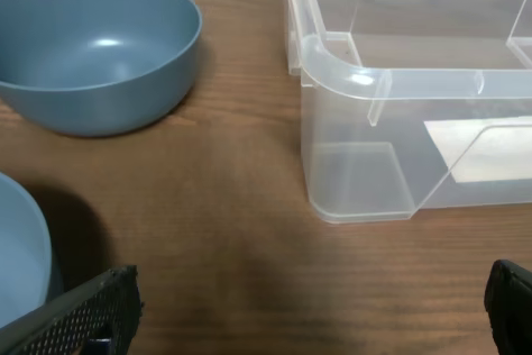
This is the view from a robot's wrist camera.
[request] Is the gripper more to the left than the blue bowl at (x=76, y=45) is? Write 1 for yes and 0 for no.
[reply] 0
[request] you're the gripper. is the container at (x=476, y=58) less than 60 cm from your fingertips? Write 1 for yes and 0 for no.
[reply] 1
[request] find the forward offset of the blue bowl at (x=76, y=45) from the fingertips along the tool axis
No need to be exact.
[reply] 28 cm.
